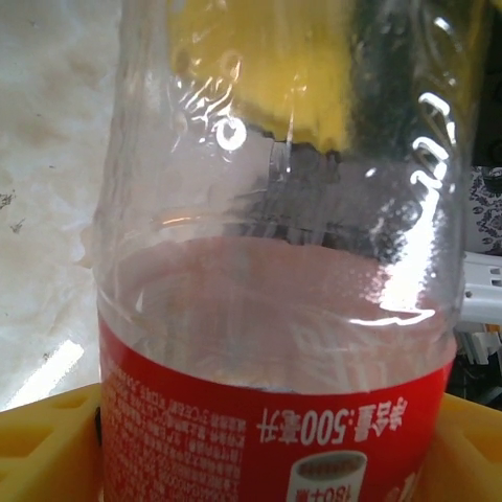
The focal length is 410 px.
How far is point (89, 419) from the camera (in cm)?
7.3
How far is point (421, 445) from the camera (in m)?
0.064
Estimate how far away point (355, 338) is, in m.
0.058
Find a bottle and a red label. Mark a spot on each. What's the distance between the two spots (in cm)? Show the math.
Bottle: pixel (337, 370), depth ≈ 5.5 cm
Red label: pixel (188, 438), depth ≈ 5.5 cm
Gap across the image ≈ 2.2 cm
Depth gap = 5.5 - 5.5 = 0.0 cm
Straight-line distance = √(gap across the image² + depth gap²) = √(2.2² + 0.0²) = 2.2 cm
